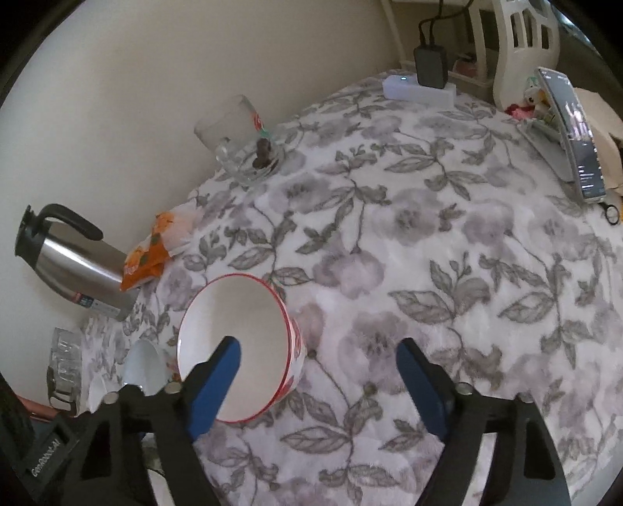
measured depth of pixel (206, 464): 18.3 cm
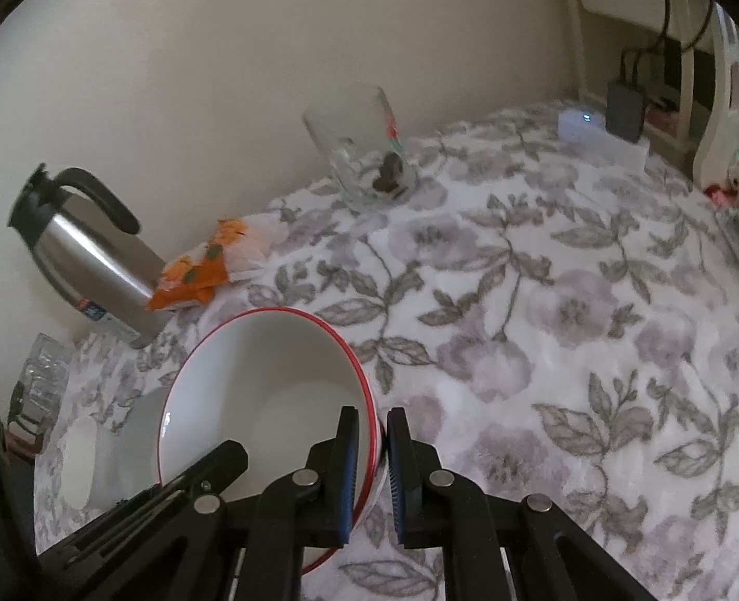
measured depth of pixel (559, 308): 19.8 cm
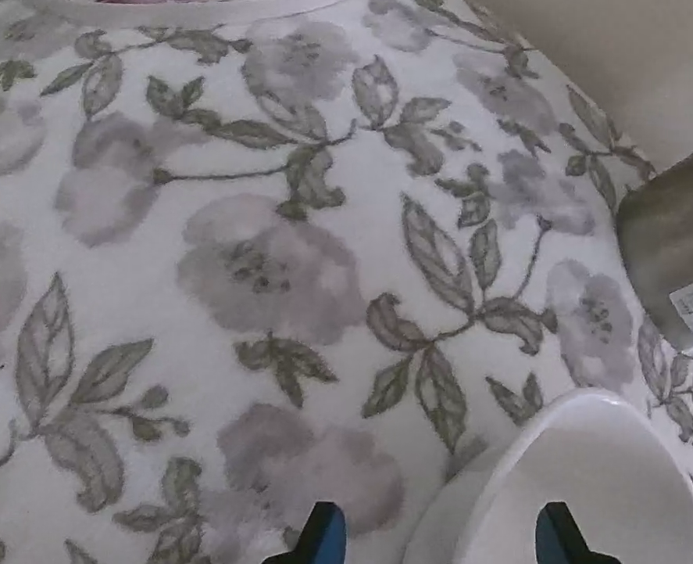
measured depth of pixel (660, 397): 22.5 cm
